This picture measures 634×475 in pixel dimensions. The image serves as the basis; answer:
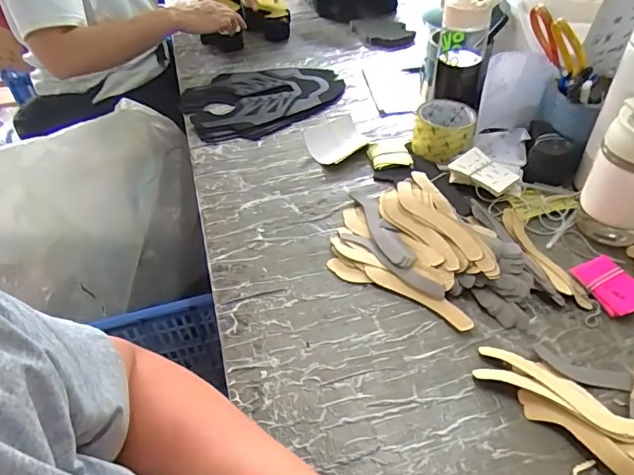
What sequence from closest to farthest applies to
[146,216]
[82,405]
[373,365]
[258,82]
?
1. [82,405]
2. [373,365]
3. [146,216]
4. [258,82]

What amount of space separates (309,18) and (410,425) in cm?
102.9

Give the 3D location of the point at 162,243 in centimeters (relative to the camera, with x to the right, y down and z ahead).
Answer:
(-28.7, 1.0, 88.9)

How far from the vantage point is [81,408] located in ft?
0.900

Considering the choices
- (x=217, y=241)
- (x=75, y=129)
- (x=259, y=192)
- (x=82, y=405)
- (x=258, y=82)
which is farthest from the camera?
(x=258, y=82)

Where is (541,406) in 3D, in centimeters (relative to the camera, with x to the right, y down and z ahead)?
(20.2, 15.2, 43.0)

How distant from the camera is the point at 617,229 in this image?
0.566m

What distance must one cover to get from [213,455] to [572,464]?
0.304 meters

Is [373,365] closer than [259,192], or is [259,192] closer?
[373,365]

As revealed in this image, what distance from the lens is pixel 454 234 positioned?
560mm

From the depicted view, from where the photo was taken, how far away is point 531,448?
41.6 centimetres

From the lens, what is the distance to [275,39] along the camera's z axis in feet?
3.783

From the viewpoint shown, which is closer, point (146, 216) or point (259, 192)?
point (259, 192)

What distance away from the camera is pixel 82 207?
806mm

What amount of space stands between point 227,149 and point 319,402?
1.541 ft

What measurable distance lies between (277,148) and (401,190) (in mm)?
245

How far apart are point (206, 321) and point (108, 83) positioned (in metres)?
0.636

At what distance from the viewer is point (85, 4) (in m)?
0.981

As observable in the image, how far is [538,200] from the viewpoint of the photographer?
63.1 cm

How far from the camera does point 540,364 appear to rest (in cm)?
46.6

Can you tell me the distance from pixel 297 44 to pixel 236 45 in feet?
0.450

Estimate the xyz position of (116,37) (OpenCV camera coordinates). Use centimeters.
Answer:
(-38.2, -38.0, 91.2)

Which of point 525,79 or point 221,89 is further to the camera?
point 221,89
